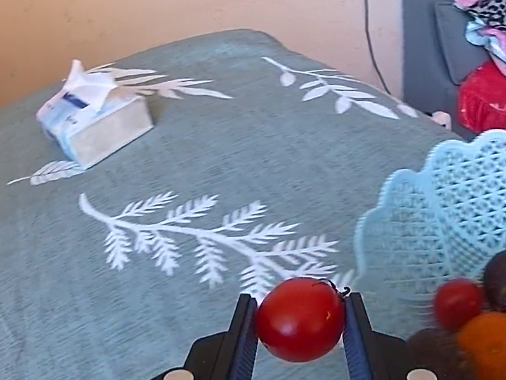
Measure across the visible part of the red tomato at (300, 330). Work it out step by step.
Real size: about 2.7 cm
Edge pixels: (300, 277), (300, 363)
Size in pixels = 363 - 277 = 86 px
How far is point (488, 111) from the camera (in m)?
1.270
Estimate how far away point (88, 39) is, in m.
0.949
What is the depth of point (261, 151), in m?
0.345
